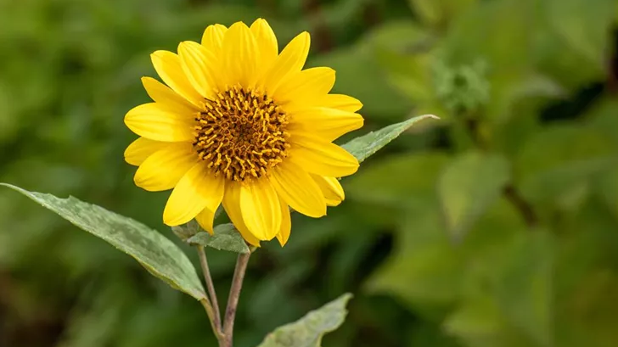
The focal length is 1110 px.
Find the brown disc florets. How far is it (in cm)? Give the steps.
Location: (241, 134)
Endpoints: (195, 119), (287, 149)
Apparent size = sqrt((287 - 195)^2 + (149 - 119)^2) = 97 px
Physical size: about 3.3 cm
Distance = focal length * physical size / apparent size = 1110 * 3.3 / 97 = 37.8 cm
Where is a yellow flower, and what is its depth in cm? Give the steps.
Location: (242, 132)
Endpoints: (133, 109), (356, 161)
Apparent size = sqrt((356 - 133)^2 + (161 - 109)^2) = 229 px
Physical size: about 7.6 cm
Distance = focal length * physical size / apparent size = 1110 * 7.6 / 229 = 36.8 cm
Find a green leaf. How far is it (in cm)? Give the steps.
Location: (127, 239)
Endpoints: (0, 183), (205, 295)
Apparent size = sqrt((205 - 0)^2 + (295 - 183)^2) = 234 px
Physical size: about 7.7 cm
Distance = focal length * physical size / apparent size = 1110 * 7.7 / 234 = 36.5 cm
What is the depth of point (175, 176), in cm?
36.7
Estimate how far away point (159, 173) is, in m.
0.36
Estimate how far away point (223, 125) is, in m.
0.38
